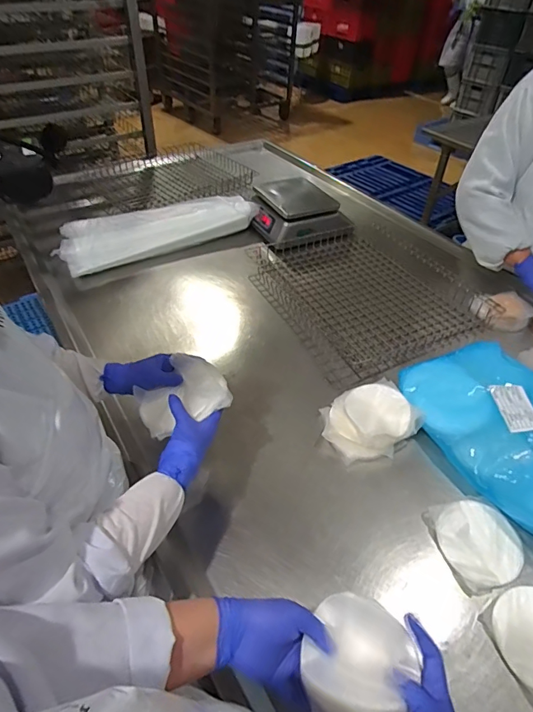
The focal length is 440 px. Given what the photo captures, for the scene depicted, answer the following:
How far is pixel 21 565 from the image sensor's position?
1.333 ft

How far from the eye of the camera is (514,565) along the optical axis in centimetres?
64.7

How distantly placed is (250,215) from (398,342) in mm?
604

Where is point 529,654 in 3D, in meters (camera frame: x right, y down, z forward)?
(0.349, 0.395, 0.579)

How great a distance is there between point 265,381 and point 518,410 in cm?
47.2

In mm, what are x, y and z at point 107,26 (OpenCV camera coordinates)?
(-678, -1406, 1870)

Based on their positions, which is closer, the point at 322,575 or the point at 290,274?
the point at 322,575

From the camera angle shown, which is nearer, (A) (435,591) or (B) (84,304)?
(A) (435,591)

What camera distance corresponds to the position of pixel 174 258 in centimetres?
123.3

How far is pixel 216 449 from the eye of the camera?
798 mm

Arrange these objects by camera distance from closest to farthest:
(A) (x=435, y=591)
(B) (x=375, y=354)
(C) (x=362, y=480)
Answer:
(A) (x=435, y=591), (C) (x=362, y=480), (B) (x=375, y=354)

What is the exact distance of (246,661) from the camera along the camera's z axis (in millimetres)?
446

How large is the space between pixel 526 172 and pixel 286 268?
0.621m

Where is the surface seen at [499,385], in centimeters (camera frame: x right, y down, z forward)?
(43.2, 5.4, 81.1)

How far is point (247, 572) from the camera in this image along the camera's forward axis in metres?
0.658

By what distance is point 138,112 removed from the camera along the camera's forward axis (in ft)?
5.945

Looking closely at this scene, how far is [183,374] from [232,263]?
2.016ft

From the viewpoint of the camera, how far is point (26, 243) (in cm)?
128.3

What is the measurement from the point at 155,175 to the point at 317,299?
0.966 meters

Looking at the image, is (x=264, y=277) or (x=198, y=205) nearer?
(x=264, y=277)

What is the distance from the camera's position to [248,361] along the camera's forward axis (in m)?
0.959

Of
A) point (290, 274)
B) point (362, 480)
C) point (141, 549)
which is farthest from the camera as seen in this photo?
point (290, 274)

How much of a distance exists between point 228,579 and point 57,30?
236.0cm
